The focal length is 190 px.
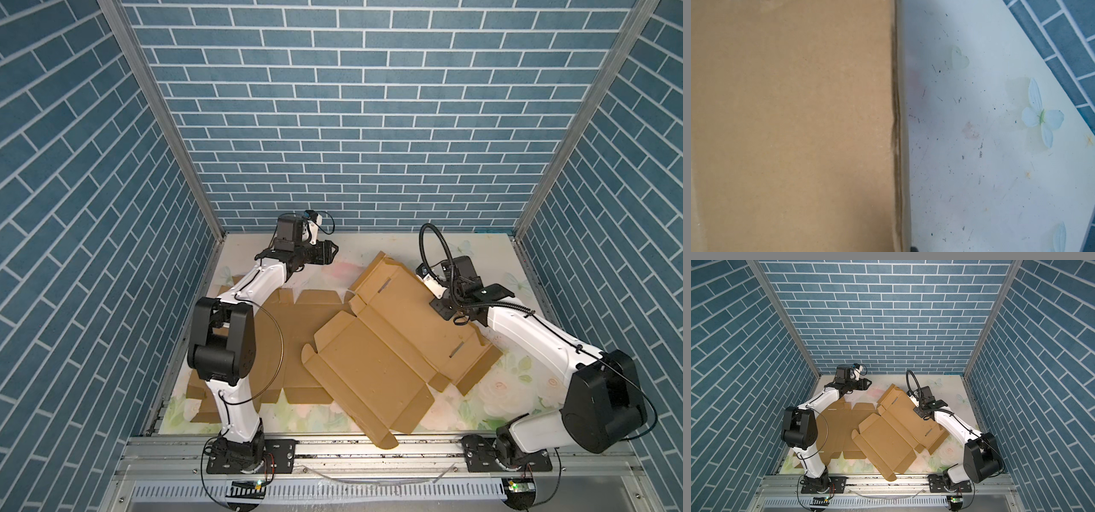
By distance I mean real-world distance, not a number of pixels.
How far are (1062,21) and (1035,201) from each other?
29.2cm

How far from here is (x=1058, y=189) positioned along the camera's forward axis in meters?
0.326

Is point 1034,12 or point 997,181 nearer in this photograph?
point 997,181

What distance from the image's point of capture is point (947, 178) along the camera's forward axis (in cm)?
25.5

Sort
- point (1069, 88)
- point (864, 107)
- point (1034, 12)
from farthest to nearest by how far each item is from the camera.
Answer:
point (1069, 88) → point (1034, 12) → point (864, 107)

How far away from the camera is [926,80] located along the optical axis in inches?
10.65

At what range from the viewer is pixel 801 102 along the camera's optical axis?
11.3 cm

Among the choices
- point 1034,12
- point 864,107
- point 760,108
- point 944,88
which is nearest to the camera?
point 864,107

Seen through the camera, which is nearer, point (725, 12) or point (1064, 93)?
point (725, 12)

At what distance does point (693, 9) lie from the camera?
0.468 ft

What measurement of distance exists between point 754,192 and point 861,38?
10.8 centimetres

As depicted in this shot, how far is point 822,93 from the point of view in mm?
109

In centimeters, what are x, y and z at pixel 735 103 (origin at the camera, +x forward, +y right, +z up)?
(12.6, -9.6, 1.2)

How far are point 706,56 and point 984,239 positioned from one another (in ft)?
1.108

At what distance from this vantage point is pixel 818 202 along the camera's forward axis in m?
0.111

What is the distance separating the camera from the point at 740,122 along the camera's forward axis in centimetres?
12.5

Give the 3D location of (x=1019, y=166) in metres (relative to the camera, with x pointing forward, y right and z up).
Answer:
(0.302, 0.206, -0.063)

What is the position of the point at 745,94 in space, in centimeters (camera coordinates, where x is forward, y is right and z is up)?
(12.4, -8.8, 1.7)

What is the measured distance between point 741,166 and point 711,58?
6.7 centimetres

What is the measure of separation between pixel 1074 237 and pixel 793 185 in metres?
0.470

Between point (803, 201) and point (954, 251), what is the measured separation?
0.217 metres

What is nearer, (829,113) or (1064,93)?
(829,113)

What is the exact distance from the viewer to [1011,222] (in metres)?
0.279
